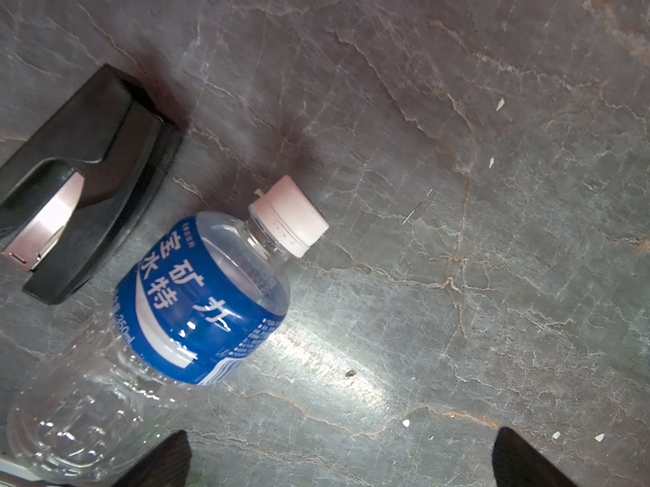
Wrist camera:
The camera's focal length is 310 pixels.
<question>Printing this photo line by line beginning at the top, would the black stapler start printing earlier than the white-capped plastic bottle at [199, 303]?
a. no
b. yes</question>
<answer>b.</answer>
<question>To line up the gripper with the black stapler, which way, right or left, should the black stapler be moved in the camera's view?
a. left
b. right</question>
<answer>b.</answer>
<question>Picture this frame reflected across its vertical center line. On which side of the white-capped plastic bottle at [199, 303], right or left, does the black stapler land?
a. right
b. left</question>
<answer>a.</answer>
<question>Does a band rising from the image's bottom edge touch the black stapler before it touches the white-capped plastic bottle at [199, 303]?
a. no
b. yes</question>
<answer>a.</answer>
